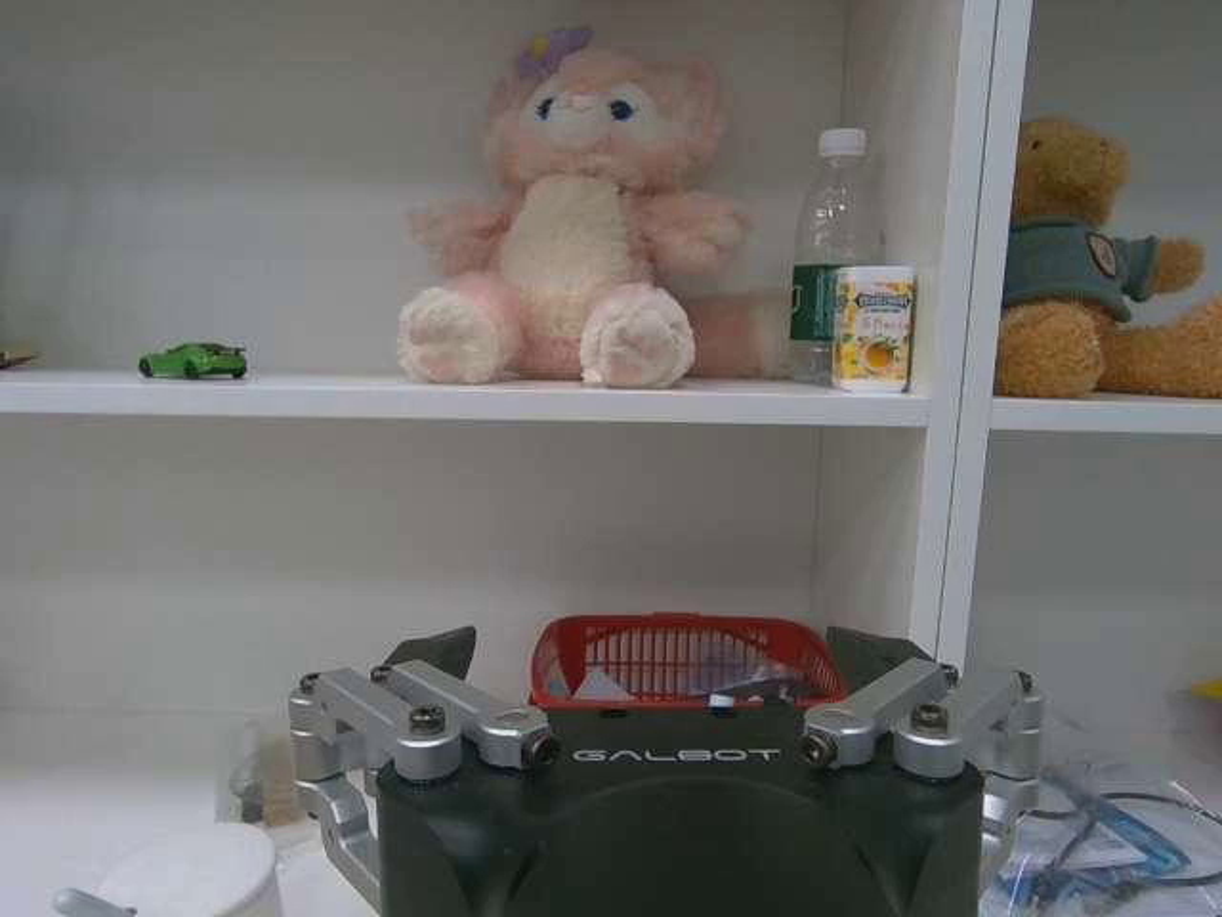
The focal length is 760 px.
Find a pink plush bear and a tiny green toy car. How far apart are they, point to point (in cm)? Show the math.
Pink plush bear: at (596, 142), depth ≈ 54.7 cm
Tiny green toy car: at (188, 362), depth ≈ 50.8 cm
Gap in the image plane ≈ 32.2 cm
Depth gap = 54.7 - 50.8 = 3.9 cm
Total distance = √(gap in the image plane² + depth gap²) = √(32.2² + 3.9²) = 32.4 cm
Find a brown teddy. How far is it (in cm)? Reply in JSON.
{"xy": [1075, 277], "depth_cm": 54.9}
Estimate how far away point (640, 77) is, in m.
0.565
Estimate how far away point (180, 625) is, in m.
0.741
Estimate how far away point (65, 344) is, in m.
0.693
